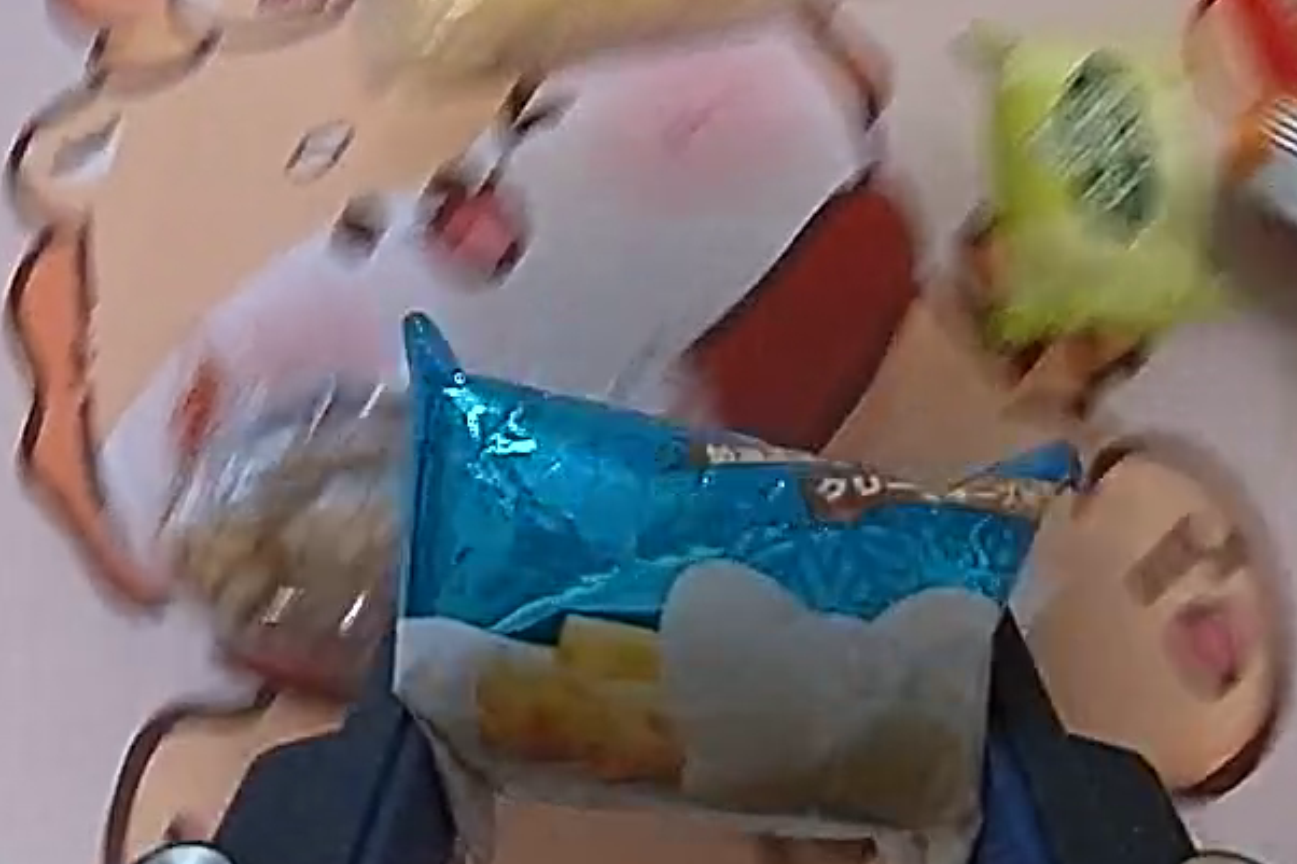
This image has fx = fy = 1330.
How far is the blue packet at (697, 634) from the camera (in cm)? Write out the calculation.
Actual size ≈ 4.6 cm
Edges: (404, 575), (987, 694)
Size in the image = √((987 − 404)² + (694 − 575)²) = 595 px
Distance = focal length × actual size / size in the image = 1330 × 4.6 / 595 = 10.3 cm
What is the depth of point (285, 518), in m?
0.185
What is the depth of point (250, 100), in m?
0.253
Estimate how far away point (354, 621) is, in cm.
18.1
